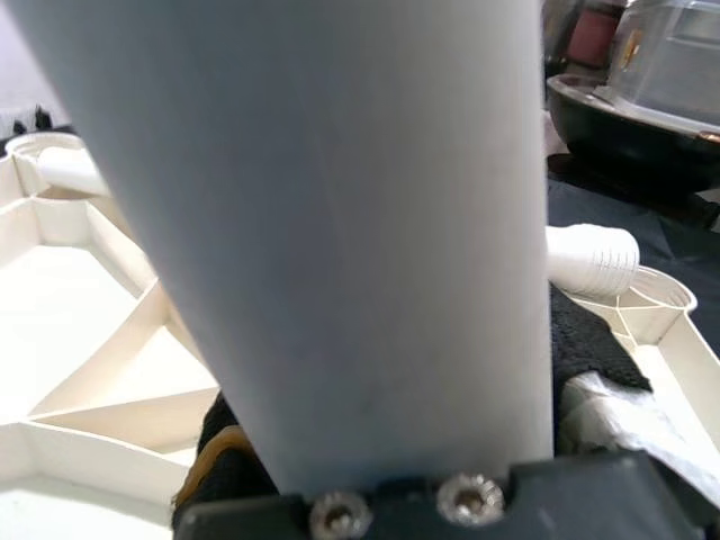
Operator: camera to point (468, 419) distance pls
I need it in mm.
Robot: About 62 millimetres
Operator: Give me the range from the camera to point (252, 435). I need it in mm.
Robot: About 67 millimetres
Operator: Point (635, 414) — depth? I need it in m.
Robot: About 0.064 metres
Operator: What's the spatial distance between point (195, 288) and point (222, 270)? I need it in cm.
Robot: About 0.6 centimetres
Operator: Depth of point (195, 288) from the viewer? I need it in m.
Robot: About 0.054 metres
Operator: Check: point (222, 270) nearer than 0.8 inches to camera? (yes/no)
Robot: No
